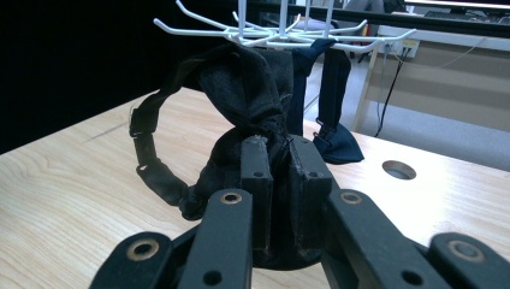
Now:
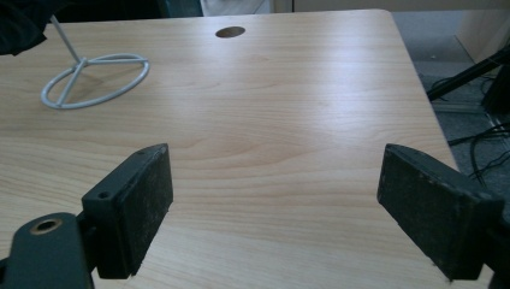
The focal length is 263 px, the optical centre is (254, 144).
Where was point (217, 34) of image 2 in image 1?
[382, 165]
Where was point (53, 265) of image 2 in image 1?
on the gripper
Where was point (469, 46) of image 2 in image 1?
out of view
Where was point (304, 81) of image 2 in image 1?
out of view
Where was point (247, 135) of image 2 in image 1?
out of view
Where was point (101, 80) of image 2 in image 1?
hidden
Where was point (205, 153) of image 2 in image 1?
out of view
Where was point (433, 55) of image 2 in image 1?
out of view
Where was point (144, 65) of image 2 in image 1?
hidden
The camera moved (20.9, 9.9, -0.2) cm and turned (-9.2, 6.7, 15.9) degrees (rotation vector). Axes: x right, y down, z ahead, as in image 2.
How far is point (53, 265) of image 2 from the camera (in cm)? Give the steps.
Match in image 1: it moves with the camera, so can't triangulate
Depth by eye ~ 4.9 cm
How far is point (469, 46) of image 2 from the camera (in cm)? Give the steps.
Match in image 1: out of view, so can't triangulate
Depth by eye ~ 157.3 cm
